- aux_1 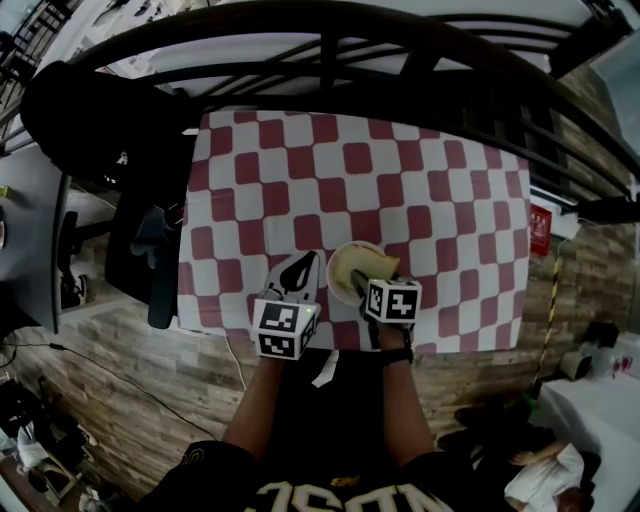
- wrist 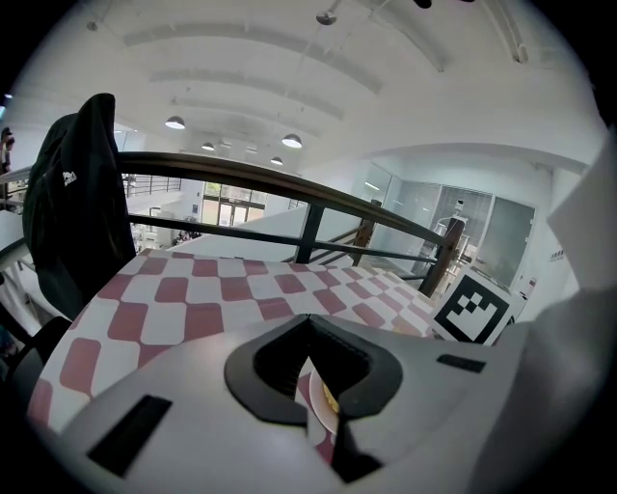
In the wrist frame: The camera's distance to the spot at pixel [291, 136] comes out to three hundred five centimetres.
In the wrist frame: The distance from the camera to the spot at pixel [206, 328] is nineteen centimetres.
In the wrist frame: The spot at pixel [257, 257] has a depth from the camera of two hundred seven centimetres.
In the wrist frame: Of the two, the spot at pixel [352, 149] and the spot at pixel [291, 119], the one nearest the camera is the spot at pixel [352, 149].
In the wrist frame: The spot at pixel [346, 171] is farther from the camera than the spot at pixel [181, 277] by three hundred three centimetres.
